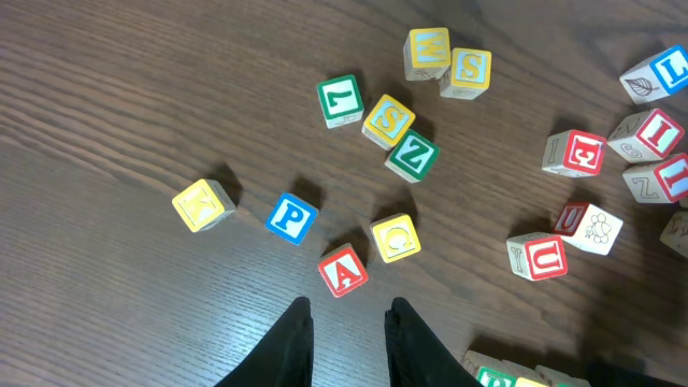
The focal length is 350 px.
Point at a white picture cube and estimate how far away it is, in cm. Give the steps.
Pixel: (646, 135)
Opposite edges: (625, 119), (667, 154)
Size in the image = sqrt((667 - 625)^2 + (154 - 119)^2) = 55 px
Actual size: about 4.1 cm
Distance from the camera = focal length * actual size / size in the image = 350 * 4.1 / 55 = 26.1 cm
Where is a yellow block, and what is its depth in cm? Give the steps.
Pixel: (395, 235)
Opposite edges: (388, 217), (403, 257)
Size in the image = sqrt((403 - 388)^2 + (257 - 217)^2) = 43 px
Actual size: about 3.3 cm
Distance from the camera = focal length * actual size / size in the image = 350 * 3.3 / 43 = 26.9 cm
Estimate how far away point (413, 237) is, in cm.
26.4
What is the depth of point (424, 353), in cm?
6.4
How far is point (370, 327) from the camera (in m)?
0.293
